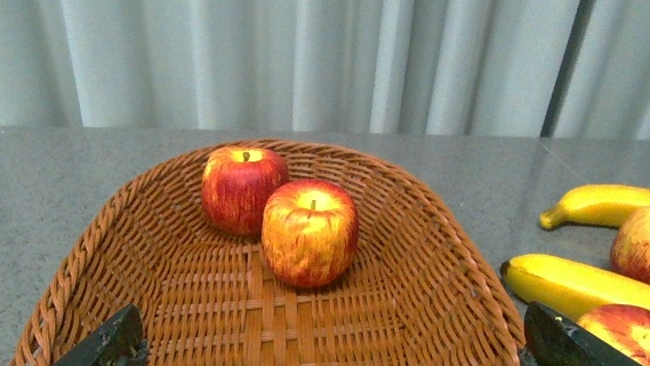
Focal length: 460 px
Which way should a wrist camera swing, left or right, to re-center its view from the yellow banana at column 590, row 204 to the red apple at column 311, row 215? Left.
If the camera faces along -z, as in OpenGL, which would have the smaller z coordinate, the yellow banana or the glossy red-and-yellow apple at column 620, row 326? The yellow banana.
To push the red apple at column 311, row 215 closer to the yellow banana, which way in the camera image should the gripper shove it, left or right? Right.
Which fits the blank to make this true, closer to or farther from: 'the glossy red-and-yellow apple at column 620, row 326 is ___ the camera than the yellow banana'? Closer to.
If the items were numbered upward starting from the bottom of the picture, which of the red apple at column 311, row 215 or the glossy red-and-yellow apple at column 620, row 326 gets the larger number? The red apple.
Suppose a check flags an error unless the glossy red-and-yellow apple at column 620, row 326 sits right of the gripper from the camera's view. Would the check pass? Yes.
